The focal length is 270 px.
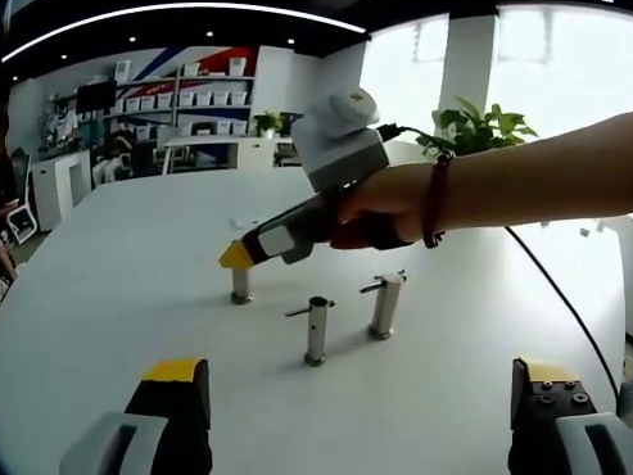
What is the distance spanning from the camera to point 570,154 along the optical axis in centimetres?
11.6

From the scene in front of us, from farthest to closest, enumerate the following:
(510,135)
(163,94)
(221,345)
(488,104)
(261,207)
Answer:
(163,94) > (488,104) > (510,135) > (261,207) > (221,345)

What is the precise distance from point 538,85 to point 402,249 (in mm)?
2599

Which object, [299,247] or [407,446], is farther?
[299,247]

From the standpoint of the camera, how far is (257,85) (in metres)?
4.788

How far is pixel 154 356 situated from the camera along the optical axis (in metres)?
0.196

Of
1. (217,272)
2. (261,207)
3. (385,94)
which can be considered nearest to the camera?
(217,272)

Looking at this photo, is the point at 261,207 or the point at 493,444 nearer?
the point at 493,444

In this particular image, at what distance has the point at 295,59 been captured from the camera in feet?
15.994

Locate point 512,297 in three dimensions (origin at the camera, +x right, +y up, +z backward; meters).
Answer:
(0.281, -0.087, -0.312)

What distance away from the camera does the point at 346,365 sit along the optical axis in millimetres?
214

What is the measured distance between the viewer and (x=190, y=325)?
240 mm

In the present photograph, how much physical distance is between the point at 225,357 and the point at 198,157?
4.880 meters

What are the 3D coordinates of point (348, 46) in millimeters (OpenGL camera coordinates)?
(482, 3676, -4288)

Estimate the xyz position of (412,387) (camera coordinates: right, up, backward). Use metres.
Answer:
(0.076, -0.124, -0.189)

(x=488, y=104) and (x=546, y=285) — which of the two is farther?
(x=488, y=104)

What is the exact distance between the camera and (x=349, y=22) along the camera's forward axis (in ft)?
11.198

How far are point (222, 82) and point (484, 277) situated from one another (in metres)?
5.534

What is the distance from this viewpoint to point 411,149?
10.612 feet

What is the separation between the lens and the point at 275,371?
0.203 meters

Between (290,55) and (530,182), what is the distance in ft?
19.833

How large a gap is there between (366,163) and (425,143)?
0.690 metres

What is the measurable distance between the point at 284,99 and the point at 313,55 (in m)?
1.235
